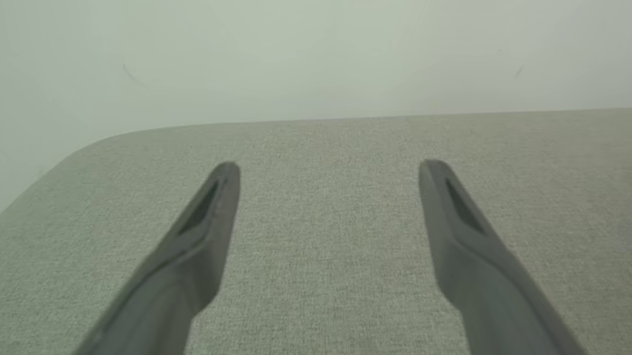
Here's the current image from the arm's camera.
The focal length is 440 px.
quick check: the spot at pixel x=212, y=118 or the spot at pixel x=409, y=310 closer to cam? The spot at pixel x=409, y=310
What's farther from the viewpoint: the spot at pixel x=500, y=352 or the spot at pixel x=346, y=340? The spot at pixel x=346, y=340
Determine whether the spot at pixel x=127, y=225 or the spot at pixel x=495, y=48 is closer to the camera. The spot at pixel x=127, y=225
